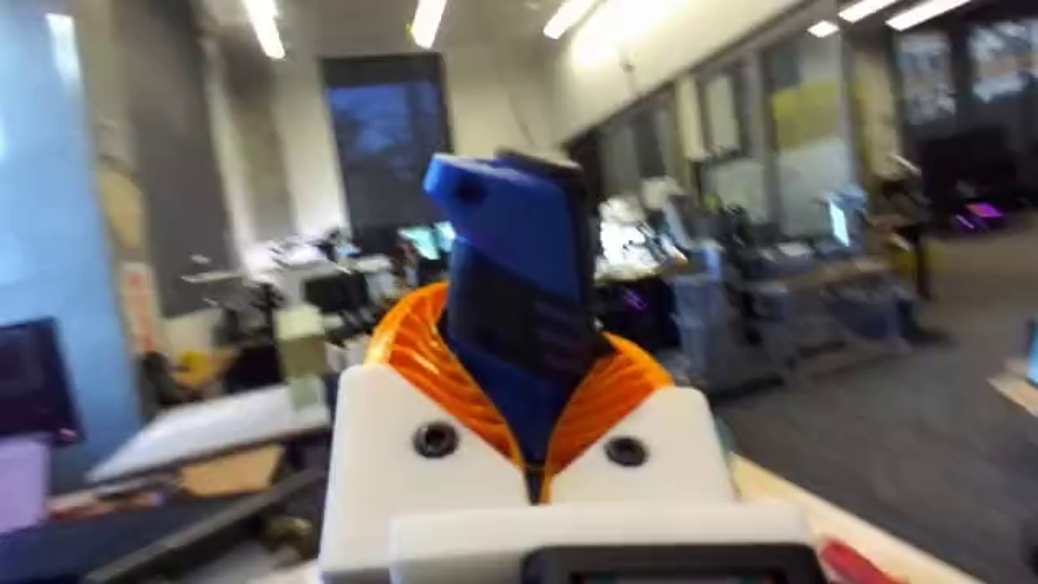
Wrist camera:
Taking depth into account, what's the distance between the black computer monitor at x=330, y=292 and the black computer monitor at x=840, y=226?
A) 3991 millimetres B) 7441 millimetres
A)
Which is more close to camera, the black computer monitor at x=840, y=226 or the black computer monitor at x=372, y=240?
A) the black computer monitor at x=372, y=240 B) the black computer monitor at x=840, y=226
B)
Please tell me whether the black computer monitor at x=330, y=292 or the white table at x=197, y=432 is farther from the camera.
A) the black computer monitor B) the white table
A)
